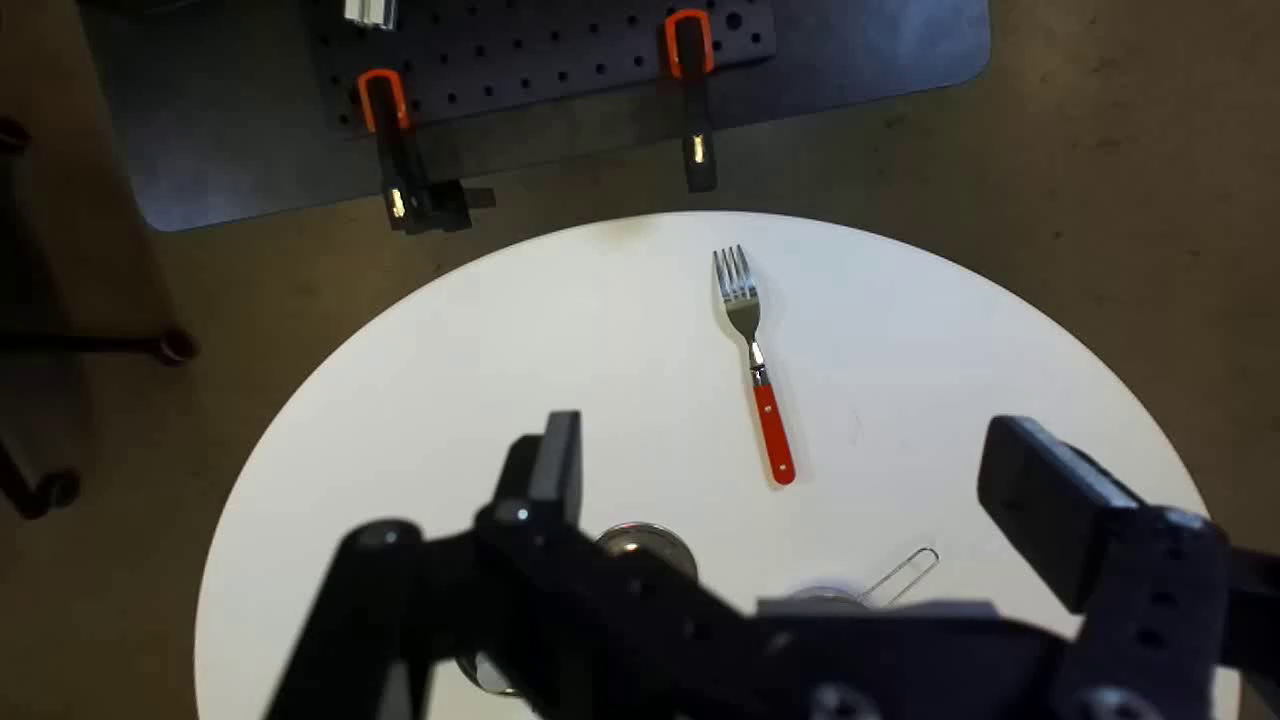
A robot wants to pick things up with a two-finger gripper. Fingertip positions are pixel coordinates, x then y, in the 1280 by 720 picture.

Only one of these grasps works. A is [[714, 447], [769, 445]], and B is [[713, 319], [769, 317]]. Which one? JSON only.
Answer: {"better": "B", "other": "finger_hits_object"}

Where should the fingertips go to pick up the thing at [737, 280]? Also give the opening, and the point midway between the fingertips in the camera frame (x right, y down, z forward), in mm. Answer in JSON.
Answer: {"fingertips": [[736, 373], [777, 363]], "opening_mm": 33, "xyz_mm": [91, 5, 576]}

